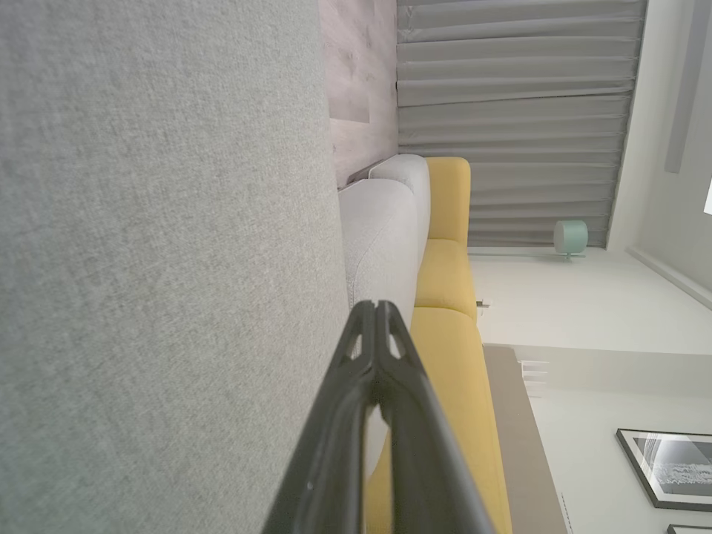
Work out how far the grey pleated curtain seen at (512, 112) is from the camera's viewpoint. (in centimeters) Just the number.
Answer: 328.7
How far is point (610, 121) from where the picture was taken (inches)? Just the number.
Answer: 123.3
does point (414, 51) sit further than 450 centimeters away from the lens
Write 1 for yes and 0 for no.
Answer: 0
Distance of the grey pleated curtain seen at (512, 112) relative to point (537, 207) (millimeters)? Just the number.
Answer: 925
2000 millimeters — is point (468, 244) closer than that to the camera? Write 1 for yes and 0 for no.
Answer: 0
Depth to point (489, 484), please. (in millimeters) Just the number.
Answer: 868
